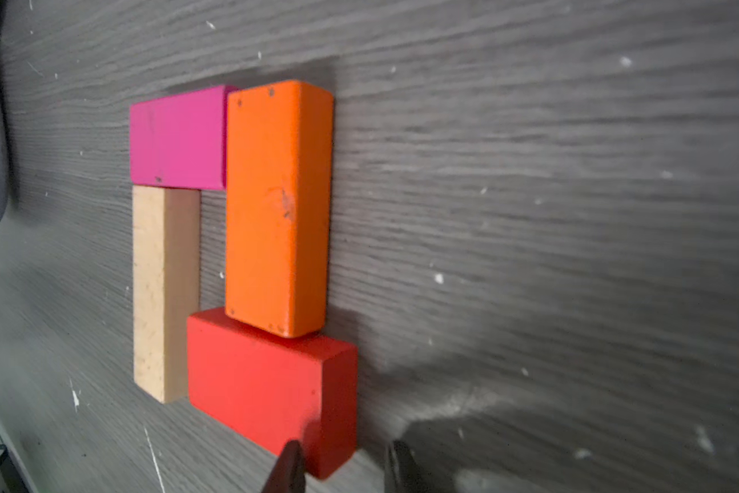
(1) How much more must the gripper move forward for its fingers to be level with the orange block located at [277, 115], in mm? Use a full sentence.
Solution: Along the gripper's pointing direction, the orange block located at [277, 115] lies ahead of the fingertips by 36 mm.
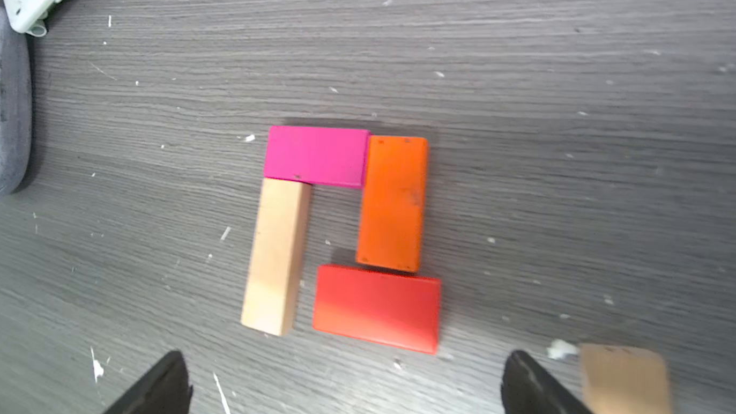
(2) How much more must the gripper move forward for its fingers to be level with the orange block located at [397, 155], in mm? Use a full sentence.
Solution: Along the gripper's pointing direction, the orange block located at [397, 155] lies ahead of the fingertips by 96 mm.
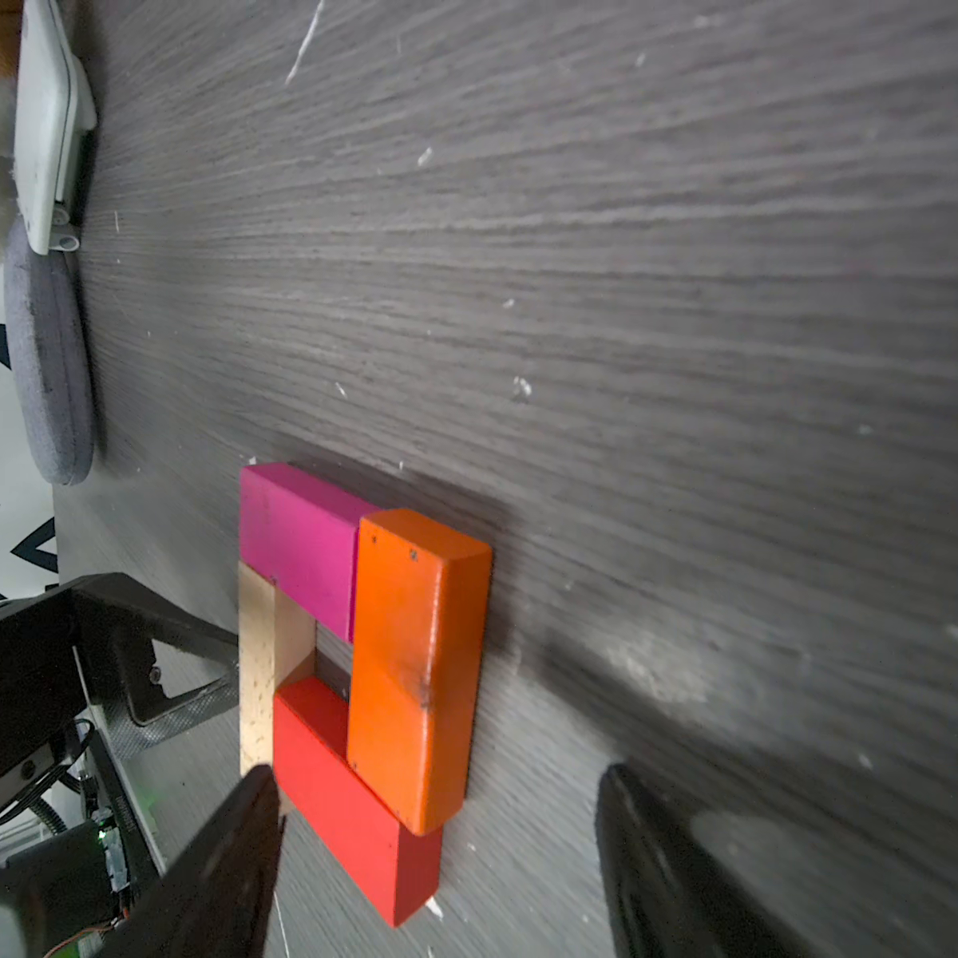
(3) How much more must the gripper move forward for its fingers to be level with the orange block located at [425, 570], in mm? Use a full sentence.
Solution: Along the gripper's pointing direction, the orange block located at [425, 570] lies ahead of the fingertips by 25 mm.
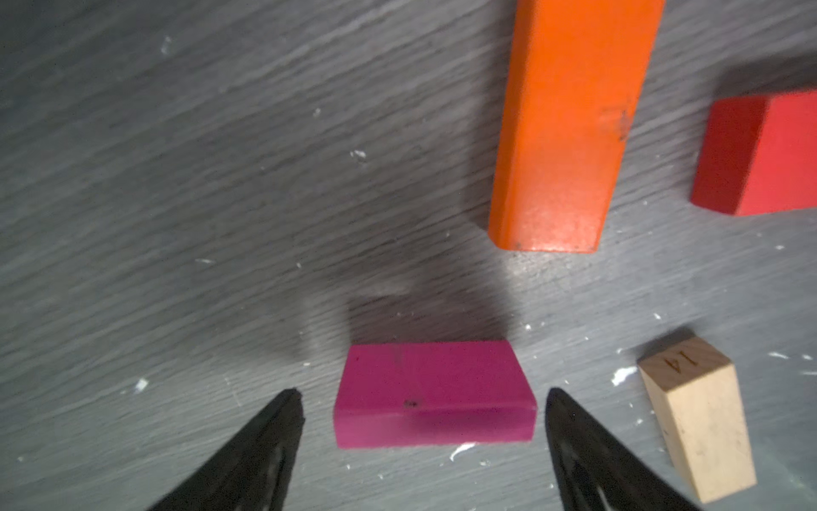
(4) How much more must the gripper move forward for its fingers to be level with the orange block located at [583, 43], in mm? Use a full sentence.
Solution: Along the gripper's pointing direction, the orange block located at [583, 43] lies ahead of the fingertips by 12 mm.
